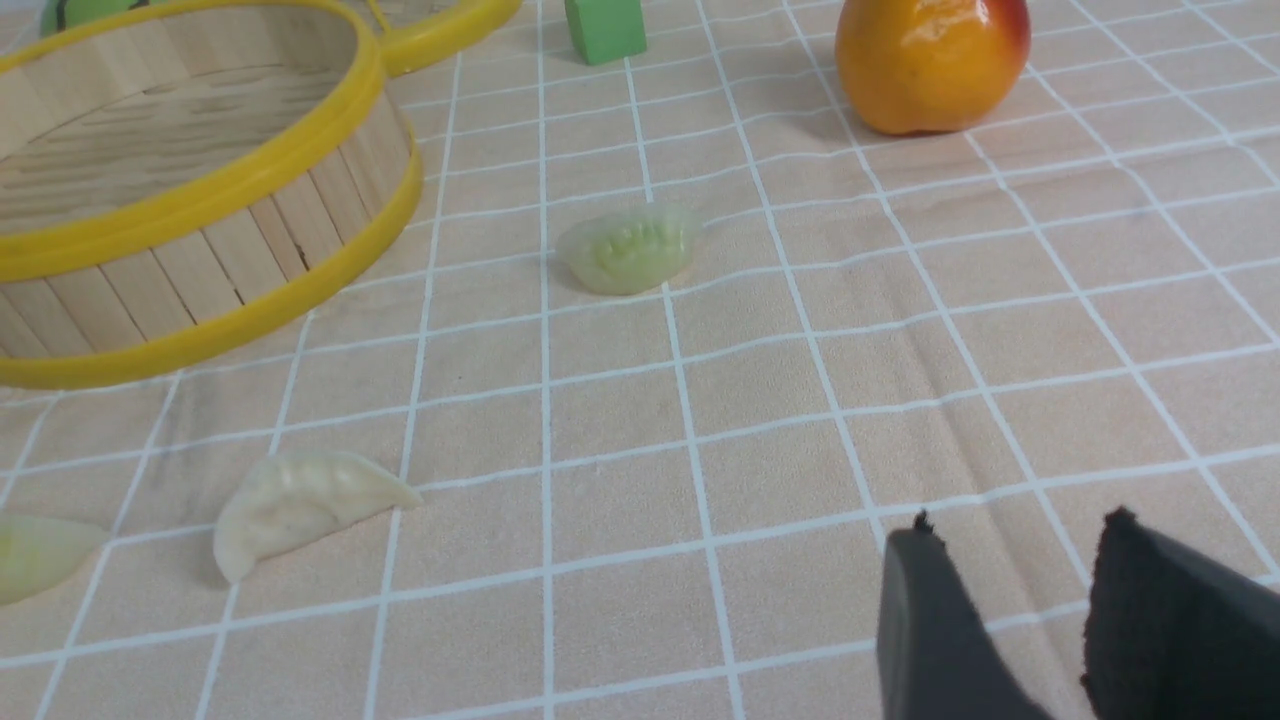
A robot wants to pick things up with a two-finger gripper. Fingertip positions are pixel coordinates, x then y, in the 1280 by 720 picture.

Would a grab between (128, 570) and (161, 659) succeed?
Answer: No

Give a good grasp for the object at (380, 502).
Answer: [[300, 592], [342, 442]]

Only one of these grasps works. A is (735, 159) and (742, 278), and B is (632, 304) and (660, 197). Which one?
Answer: B

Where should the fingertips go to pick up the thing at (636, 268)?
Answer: [[617, 318], [654, 187]]

